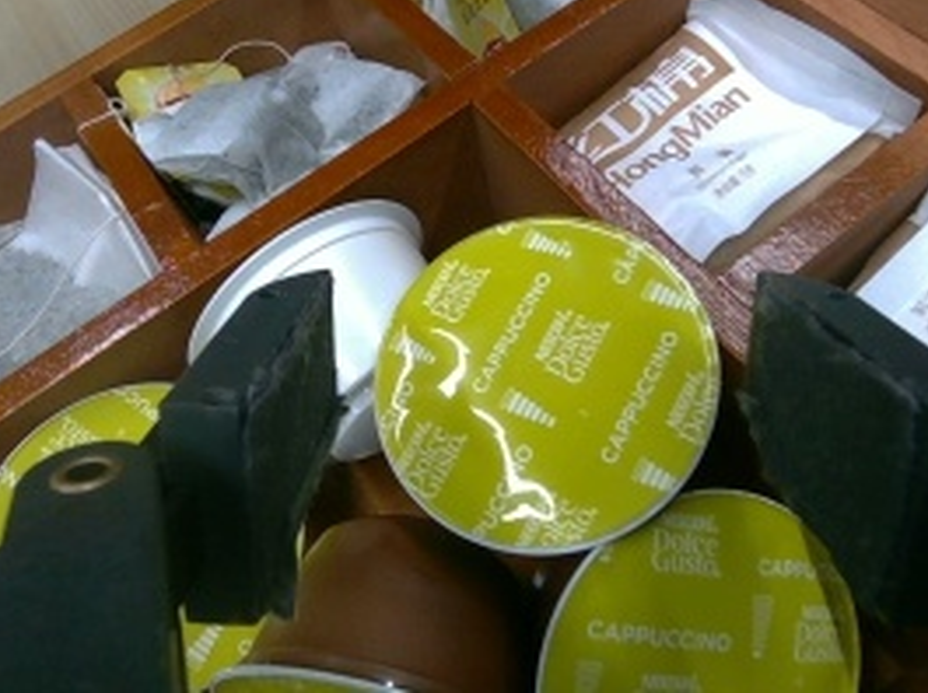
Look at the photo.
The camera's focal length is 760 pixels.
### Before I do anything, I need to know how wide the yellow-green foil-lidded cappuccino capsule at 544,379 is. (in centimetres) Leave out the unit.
5.3

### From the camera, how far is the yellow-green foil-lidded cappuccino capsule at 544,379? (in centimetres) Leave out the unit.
11.6

